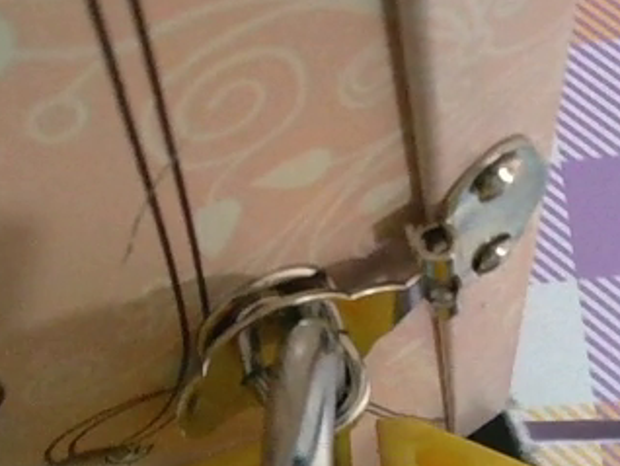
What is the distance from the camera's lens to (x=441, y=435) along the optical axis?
0.087 m

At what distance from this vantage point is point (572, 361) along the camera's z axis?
0.554m

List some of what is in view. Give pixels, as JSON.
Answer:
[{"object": "hasp", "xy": [484, 207]}, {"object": "pink tin", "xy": [10, 0]}]

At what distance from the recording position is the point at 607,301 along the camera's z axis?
55.3 centimetres

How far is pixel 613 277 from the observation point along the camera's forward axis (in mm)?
554

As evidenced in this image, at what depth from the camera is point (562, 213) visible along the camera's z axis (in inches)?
22.13
